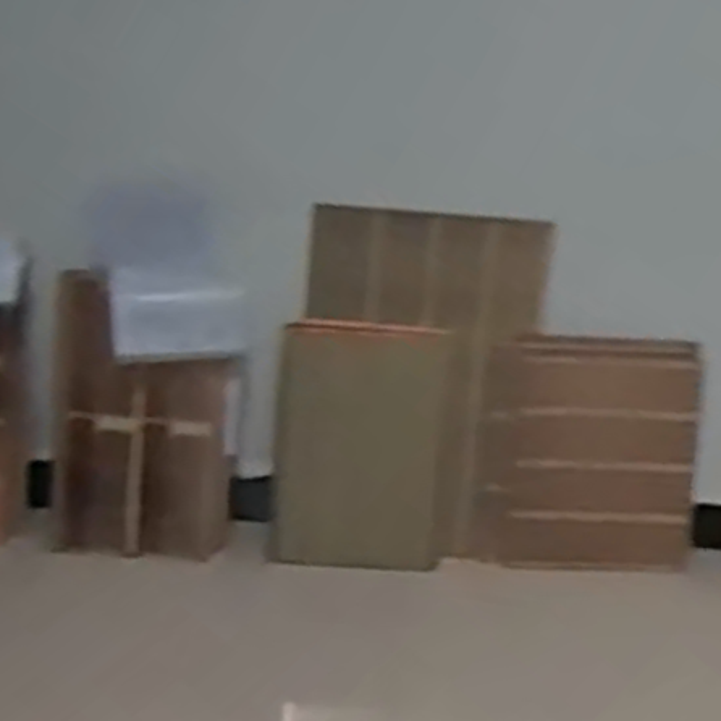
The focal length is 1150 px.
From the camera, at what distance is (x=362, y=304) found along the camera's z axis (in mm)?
1750

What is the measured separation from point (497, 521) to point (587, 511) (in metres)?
0.153

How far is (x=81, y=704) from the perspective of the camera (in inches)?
77.45

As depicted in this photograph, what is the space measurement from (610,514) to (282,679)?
625 millimetres

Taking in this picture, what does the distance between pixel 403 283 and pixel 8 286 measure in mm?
571

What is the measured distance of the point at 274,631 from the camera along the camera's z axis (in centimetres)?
189.4

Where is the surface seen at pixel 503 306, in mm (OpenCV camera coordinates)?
(224, -84, 1806)

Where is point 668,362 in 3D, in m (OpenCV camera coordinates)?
(0.501, 0.004, 1.870)

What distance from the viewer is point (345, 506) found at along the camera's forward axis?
185.9 centimetres

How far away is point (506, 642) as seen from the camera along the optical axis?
6.299 feet

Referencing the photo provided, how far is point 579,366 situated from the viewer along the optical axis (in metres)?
1.864

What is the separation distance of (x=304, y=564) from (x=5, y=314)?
622 mm

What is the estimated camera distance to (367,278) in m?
1.730

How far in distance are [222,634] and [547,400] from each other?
66.4cm

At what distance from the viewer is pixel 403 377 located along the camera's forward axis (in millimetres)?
1806

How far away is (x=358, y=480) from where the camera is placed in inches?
73.01

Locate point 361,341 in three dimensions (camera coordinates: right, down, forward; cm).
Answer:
(0.1, -2.8, 177.3)

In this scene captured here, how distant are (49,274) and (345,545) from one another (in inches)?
25.09
